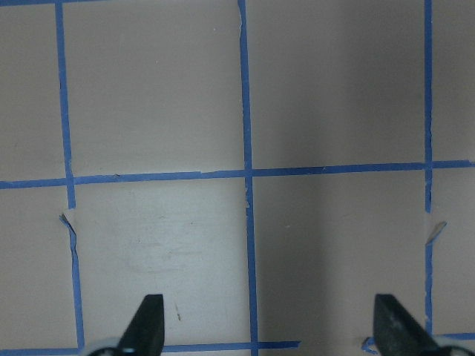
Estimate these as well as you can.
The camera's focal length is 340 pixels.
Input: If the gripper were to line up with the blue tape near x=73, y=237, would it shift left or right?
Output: Left.
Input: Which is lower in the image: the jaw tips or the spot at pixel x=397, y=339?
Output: The spot at pixel x=397, y=339.
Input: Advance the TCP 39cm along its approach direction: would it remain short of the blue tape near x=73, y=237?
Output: No
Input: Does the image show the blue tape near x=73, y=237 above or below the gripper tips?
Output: Above.
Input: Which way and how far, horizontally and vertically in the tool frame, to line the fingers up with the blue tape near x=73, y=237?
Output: Left: 23.9cm and down: 5.4cm.
